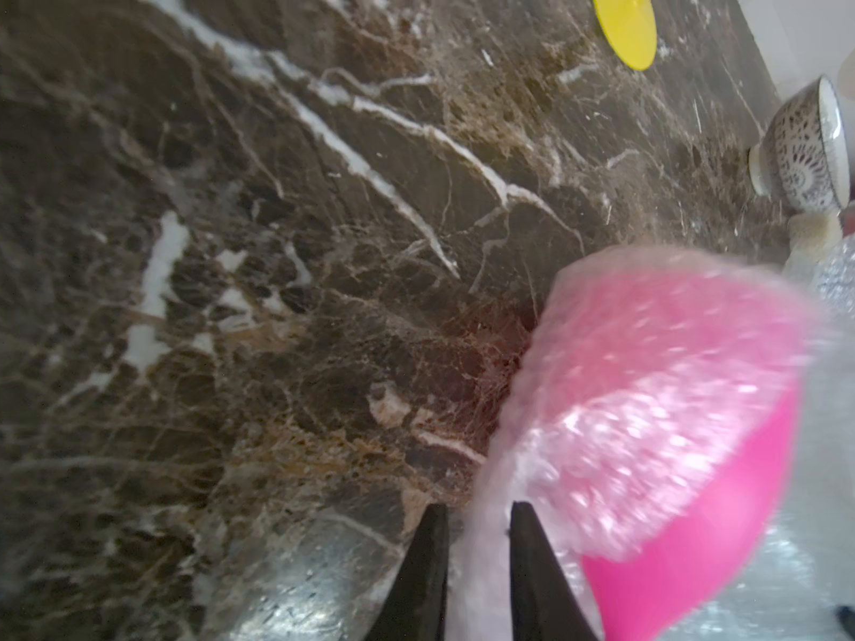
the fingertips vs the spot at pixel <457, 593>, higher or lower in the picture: higher
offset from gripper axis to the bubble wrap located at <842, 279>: right 32.6 cm; down 2.6 cm
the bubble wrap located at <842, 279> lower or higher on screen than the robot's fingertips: higher
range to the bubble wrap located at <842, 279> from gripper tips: 40.3 cm
